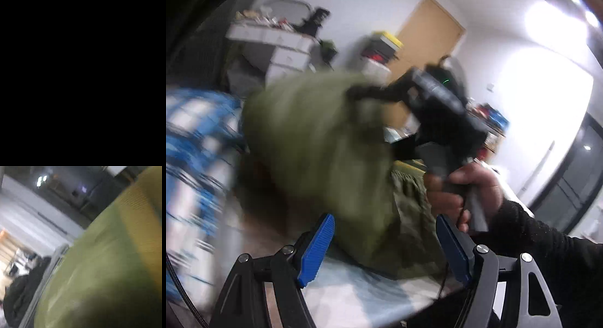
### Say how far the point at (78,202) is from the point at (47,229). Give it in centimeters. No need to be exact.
98 cm

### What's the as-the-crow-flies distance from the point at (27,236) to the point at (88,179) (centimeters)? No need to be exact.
166 cm

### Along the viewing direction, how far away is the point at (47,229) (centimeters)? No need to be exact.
296 cm

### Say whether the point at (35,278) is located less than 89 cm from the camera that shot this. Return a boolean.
false

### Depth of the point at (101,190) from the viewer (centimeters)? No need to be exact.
181 cm

